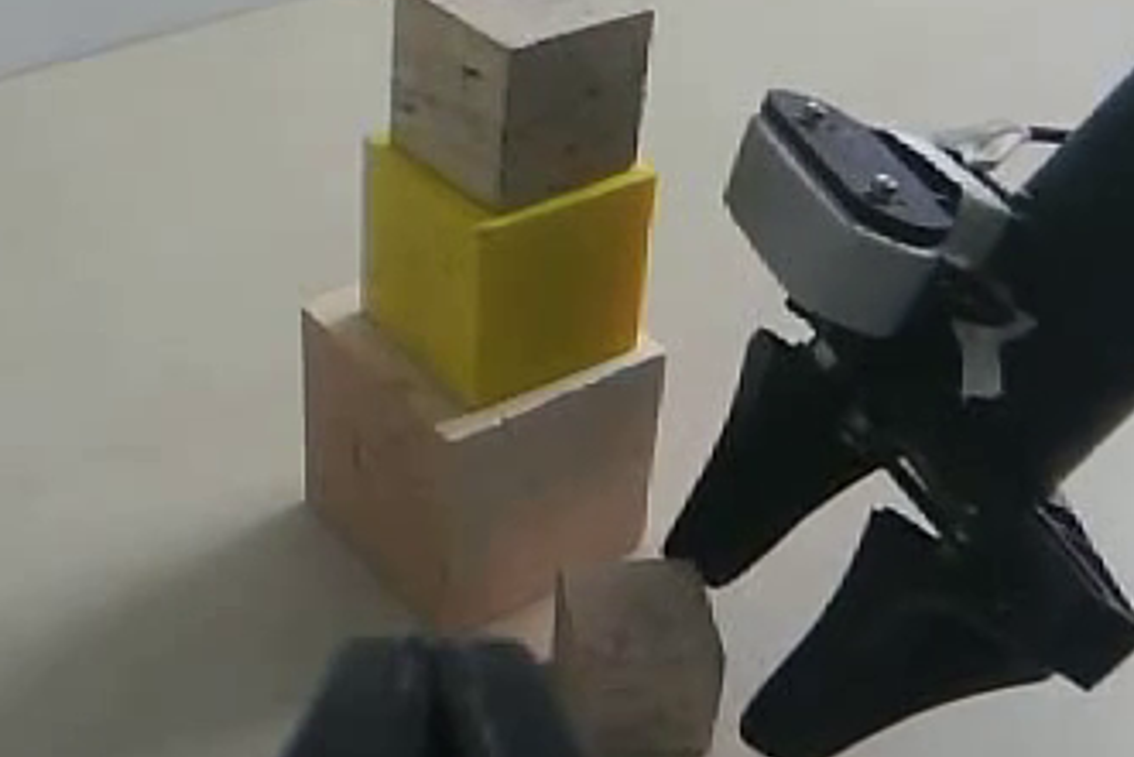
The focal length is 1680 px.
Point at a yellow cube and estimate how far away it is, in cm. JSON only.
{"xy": [508, 303], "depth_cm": 46.0}
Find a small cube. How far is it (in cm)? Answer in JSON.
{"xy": [522, 49], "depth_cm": 42.0}
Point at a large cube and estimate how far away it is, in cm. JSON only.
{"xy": [471, 508], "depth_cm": 48.2}
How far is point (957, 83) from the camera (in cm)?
81.4
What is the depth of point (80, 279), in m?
0.664
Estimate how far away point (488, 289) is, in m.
0.453
